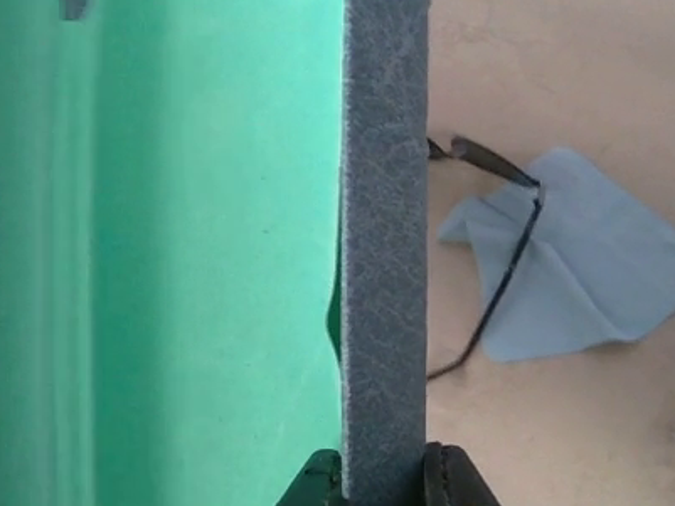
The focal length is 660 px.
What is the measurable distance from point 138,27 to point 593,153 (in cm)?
28.5

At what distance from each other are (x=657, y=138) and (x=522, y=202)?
0.09 m

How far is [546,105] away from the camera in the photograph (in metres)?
0.43

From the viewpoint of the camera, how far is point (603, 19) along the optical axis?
446 mm

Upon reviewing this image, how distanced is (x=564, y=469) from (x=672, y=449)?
4.8 cm

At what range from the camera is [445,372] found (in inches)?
13.93

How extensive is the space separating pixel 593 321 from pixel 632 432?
0.195ft

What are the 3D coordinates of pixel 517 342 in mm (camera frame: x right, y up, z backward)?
(95, -47, -342)

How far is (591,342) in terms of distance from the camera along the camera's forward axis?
1.058 feet

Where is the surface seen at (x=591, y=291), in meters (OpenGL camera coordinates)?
(0.134, -0.020, -0.338)

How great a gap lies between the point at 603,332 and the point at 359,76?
0.28 meters

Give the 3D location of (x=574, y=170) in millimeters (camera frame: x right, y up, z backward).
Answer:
(142, 49, -386)

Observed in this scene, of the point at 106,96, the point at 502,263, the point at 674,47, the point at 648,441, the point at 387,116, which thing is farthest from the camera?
the point at 674,47

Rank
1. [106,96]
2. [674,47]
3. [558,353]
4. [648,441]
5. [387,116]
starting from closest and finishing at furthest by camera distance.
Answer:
1. [387,116]
2. [106,96]
3. [648,441]
4. [558,353]
5. [674,47]

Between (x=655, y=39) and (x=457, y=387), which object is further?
(x=655, y=39)

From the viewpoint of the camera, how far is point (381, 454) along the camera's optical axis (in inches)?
3.13

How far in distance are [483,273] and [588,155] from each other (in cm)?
9.8

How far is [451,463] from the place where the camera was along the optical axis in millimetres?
84

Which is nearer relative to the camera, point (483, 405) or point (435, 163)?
point (483, 405)

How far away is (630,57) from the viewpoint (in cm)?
41.4

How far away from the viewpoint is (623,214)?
0.35 metres

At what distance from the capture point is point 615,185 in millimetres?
366

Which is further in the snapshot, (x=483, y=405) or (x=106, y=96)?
(x=483, y=405)
